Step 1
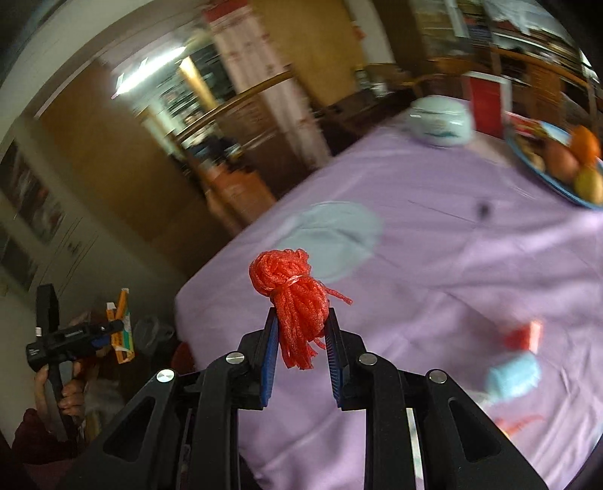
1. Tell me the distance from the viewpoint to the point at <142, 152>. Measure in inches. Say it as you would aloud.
Forty-four inches
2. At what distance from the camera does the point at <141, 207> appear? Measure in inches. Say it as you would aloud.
Fifty inches
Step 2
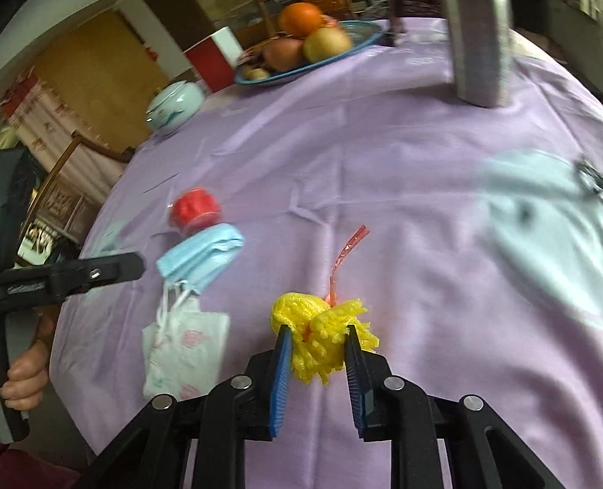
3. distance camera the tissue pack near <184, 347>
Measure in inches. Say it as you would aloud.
Seven inches
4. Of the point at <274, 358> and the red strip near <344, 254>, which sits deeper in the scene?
The red strip near <344, 254>
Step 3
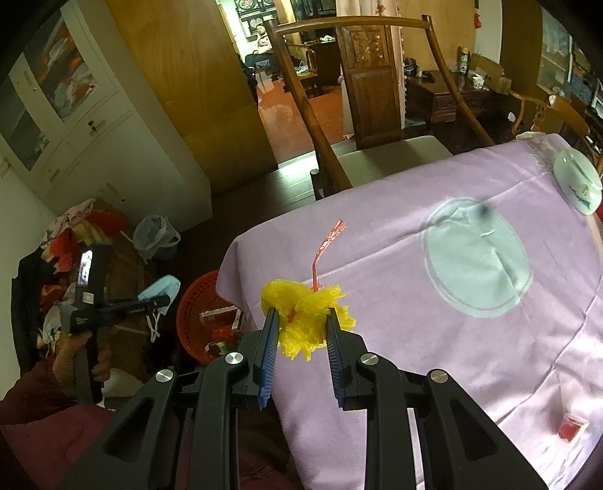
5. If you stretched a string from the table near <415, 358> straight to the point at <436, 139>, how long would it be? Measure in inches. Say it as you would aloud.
Thirty-one inches
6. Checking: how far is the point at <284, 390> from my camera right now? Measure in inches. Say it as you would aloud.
Eight inches
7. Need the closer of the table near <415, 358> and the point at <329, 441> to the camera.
The point at <329, 441>
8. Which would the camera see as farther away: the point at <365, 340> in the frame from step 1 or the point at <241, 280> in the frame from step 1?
The point at <241, 280> in the frame from step 1
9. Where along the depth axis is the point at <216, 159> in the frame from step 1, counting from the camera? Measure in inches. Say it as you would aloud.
One hundred forty-one inches
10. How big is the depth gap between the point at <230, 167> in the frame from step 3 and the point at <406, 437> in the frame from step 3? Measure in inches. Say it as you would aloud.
Fifty-nine inches
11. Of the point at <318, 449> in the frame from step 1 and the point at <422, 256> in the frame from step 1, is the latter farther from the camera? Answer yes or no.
Yes
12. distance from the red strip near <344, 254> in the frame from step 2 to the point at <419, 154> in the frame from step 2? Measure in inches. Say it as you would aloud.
Four inches
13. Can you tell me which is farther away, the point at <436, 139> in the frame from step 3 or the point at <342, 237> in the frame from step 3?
The point at <436, 139> in the frame from step 3
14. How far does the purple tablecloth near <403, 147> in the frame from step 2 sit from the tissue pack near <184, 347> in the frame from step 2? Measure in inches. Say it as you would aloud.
Ten inches
